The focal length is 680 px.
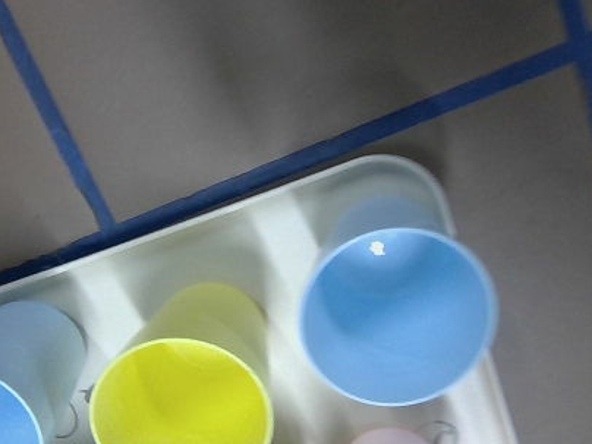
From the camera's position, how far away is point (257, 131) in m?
0.326

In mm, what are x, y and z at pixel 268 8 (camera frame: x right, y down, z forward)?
(-12, -97, 308)

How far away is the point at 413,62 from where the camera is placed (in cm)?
31.3

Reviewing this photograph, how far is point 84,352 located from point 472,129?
228 mm

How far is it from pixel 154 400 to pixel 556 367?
20.9 cm

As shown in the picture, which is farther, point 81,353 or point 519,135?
point 81,353

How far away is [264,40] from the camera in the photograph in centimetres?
31.3

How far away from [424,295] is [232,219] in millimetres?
100

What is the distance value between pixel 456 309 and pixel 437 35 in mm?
124

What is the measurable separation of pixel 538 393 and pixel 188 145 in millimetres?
228

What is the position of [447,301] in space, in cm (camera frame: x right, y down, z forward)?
(6.7, 3.5, 29.9)

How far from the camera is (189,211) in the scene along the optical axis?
34.0 cm

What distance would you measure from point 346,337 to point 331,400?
7.5cm

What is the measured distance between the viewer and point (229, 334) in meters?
0.282

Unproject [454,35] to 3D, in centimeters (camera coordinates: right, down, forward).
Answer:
(7.2, -8.5, 30.9)

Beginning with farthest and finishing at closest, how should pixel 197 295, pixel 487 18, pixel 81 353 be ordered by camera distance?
pixel 81 353 → pixel 197 295 → pixel 487 18

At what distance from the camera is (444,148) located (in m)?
0.325

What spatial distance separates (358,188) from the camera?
0.325m

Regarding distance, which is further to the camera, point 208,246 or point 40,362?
point 208,246

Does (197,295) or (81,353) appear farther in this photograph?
(81,353)

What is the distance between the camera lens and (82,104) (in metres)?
0.326

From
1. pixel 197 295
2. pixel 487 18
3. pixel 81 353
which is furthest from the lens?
pixel 81 353

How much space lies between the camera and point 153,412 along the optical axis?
315 mm
